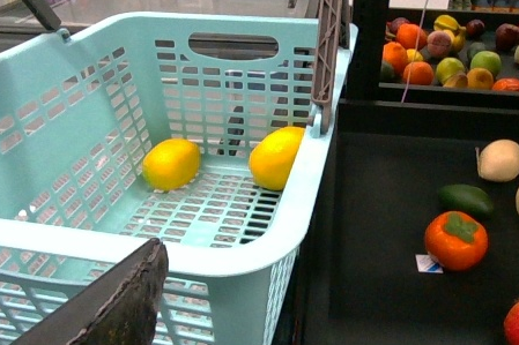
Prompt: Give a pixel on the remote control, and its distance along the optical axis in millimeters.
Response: remote control not found

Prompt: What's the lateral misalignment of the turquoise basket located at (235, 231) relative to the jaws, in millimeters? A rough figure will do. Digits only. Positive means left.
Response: 86

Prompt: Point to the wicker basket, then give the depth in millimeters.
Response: no wicker basket in this image

